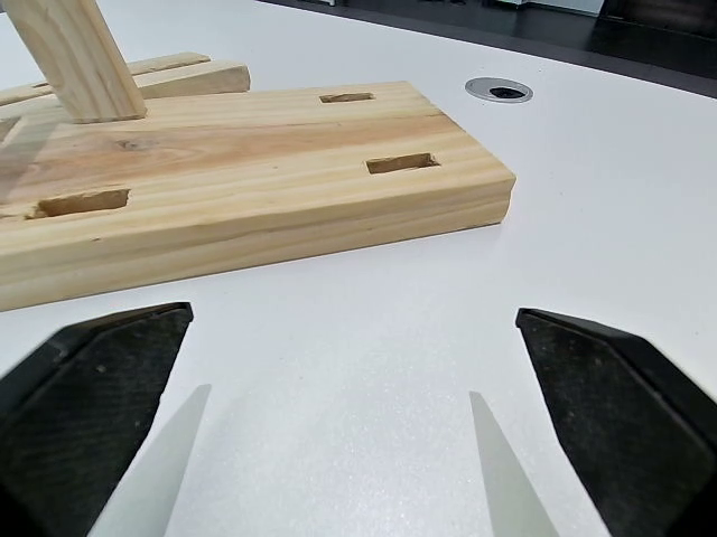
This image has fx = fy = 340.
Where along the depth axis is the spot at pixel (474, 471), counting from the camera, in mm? Around 104 millimetres.
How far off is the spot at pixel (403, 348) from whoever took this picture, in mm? It's 131 millimetres away.
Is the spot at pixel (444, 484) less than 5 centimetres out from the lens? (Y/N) N
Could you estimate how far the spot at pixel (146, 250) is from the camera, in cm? Close to 13.8 centimetres.
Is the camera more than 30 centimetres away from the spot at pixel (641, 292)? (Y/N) N
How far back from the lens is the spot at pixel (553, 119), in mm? I'd estimate 271 millimetres.
